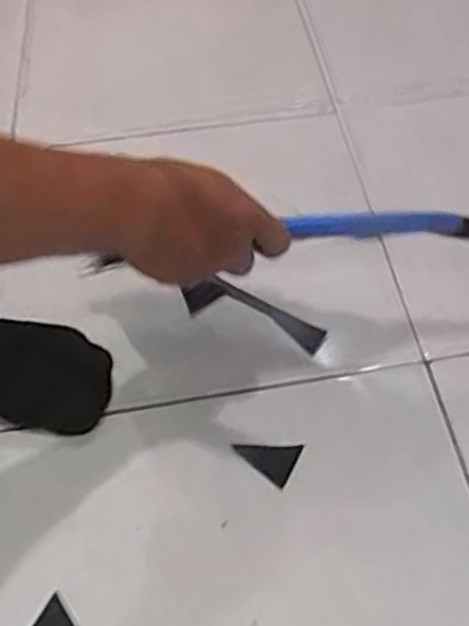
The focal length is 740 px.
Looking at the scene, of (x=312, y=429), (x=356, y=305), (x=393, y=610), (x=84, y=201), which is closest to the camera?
(x=84, y=201)

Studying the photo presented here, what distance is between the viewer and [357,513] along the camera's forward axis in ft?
1.911

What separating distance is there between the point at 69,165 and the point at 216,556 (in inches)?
12.58

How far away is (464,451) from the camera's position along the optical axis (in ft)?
1.972

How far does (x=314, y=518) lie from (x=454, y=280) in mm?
265

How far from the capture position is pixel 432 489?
586 mm

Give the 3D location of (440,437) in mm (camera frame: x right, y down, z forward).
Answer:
(175, 106, 613)

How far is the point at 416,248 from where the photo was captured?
28.25 inches

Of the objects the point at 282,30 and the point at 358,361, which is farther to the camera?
the point at 282,30

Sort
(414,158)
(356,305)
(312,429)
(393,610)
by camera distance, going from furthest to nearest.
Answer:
(414,158), (356,305), (312,429), (393,610)

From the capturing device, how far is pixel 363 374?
2.167ft

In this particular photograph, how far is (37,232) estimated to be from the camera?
0.390 meters

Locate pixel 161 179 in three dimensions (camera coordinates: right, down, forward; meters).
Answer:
(-0.042, -0.079, 0.445)

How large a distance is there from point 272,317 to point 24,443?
0.246 m

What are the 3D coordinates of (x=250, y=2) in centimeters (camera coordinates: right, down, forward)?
(2.7, -48.6, 116.3)

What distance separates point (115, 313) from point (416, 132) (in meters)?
0.546

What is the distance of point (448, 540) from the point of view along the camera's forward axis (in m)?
0.559

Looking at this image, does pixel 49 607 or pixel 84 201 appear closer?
pixel 84 201

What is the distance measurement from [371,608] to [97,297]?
1.273 ft

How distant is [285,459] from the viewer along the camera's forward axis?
612 mm

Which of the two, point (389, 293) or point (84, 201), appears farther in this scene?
point (389, 293)

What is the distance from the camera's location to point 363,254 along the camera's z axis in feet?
2.432

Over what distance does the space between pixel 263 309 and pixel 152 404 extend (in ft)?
0.465
